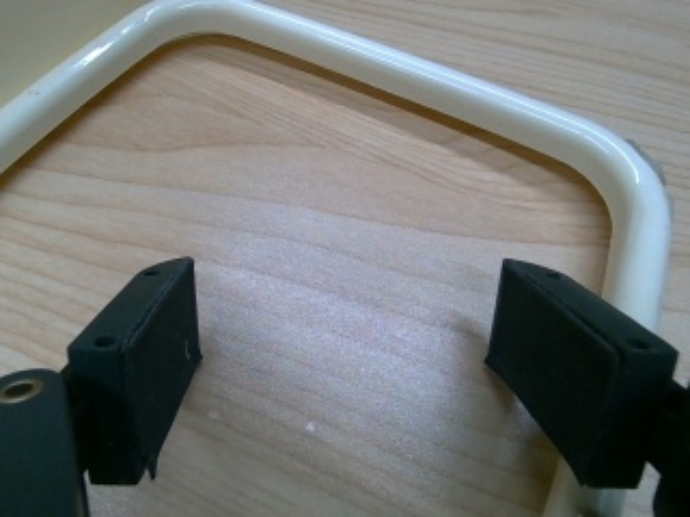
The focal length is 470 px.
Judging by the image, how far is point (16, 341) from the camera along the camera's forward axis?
10.2 cm

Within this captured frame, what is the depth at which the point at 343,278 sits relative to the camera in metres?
0.116

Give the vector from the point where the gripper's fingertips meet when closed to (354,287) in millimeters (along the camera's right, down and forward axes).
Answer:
(3, 1, 2)

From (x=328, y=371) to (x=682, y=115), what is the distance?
13.8 cm

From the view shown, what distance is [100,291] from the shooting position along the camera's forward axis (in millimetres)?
109

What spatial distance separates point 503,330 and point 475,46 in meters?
0.116

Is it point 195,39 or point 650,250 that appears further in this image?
point 195,39

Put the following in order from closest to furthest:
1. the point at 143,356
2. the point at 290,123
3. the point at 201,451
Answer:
1. the point at 143,356
2. the point at 201,451
3. the point at 290,123

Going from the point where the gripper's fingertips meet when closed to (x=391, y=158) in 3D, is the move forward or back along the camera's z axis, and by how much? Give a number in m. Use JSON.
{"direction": "forward", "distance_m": 0.024}

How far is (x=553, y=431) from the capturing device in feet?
0.255

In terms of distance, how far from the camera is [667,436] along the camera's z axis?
0.216 feet

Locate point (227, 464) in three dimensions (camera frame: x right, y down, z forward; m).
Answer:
(-0.024, 0.042, 0.093)

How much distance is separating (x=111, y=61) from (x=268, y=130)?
0.178 ft

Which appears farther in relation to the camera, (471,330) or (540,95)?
(540,95)

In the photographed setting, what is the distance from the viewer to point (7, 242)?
114mm

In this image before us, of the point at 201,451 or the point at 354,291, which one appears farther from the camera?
the point at 354,291

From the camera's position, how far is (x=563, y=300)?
77 mm

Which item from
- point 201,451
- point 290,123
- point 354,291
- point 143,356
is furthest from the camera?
point 290,123

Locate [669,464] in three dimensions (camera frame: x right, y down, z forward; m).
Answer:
(0.043, 0.027, 0.066)

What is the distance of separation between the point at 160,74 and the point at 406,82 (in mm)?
79

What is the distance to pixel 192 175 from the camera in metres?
0.129

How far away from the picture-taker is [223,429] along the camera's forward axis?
0.316 feet

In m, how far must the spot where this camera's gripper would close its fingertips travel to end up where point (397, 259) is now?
0.017

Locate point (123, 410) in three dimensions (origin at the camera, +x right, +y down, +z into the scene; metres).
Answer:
(-0.030, 0.021, 0.062)

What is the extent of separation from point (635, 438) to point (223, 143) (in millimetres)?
117

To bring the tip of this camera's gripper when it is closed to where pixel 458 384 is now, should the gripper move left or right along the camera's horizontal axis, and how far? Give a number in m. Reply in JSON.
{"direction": "right", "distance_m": 0.025}

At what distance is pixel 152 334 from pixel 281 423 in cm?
4.1
